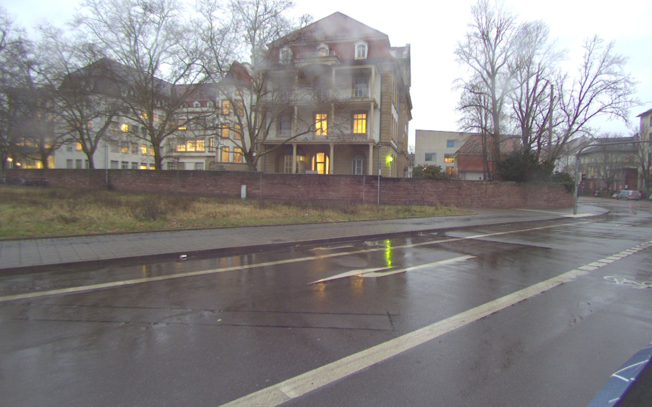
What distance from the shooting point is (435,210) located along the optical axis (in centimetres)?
2202

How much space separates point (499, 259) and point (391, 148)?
35619 millimetres

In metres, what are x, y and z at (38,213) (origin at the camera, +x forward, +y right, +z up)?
(11.94, -9.22, -0.30)

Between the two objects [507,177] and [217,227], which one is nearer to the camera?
[217,227]

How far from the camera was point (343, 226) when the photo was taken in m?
13.7

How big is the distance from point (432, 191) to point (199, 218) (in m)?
22.0

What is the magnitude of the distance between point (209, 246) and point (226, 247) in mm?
415

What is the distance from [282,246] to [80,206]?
352 inches

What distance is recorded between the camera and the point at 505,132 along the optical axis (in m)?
37.9

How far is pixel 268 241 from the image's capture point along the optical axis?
9.90 m

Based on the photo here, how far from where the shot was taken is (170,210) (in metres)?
14.6

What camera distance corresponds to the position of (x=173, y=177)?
118ft

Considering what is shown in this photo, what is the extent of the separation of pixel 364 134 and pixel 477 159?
33.7 metres

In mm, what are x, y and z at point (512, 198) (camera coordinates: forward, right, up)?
(32293, 16251, 436)

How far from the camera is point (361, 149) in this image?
4332 cm

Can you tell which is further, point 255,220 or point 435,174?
point 435,174

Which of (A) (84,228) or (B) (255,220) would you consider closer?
(A) (84,228)

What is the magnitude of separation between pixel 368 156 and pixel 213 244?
35.4m

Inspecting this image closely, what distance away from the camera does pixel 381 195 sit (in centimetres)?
3060

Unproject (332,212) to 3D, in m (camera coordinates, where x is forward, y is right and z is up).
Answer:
(17.52, 0.30, -0.38)

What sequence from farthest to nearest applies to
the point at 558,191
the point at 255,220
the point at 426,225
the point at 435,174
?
the point at 558,191 > the point at 435,174 > the point at 426,225 > the point at 255,220

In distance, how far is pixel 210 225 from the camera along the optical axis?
11801 mm

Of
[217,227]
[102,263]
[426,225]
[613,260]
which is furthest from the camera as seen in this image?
[426,225]
